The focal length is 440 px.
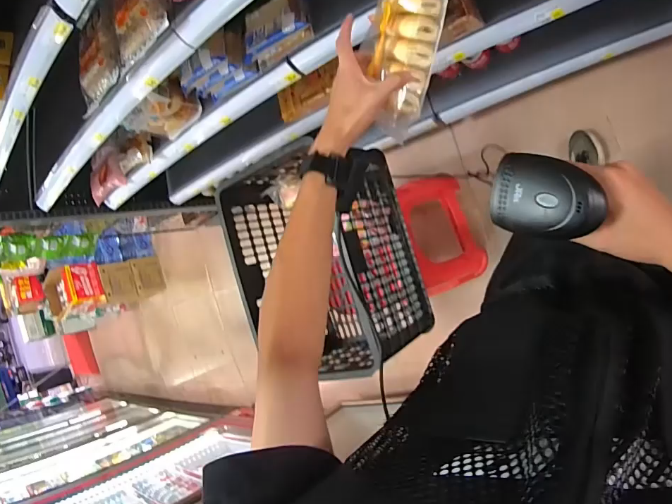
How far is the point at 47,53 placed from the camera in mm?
468

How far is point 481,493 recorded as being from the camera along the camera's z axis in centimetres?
20.2

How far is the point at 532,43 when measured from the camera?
3.410 ft

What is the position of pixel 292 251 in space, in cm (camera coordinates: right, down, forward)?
(-4.4, 0.0, 43.7)

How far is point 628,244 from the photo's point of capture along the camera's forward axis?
0.28 m

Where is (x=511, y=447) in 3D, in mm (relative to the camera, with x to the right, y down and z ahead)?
(100, 124, 231)

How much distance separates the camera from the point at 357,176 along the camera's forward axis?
0.52 metres

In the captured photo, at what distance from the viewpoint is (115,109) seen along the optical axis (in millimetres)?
727

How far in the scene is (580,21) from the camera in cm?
94.3

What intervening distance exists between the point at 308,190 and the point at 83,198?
121.1cm

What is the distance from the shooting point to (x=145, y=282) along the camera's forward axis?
2591 millimetres

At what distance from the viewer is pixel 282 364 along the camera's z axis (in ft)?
1.25

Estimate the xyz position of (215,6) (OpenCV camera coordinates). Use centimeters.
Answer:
(-17.7, -31.9, 50.3)
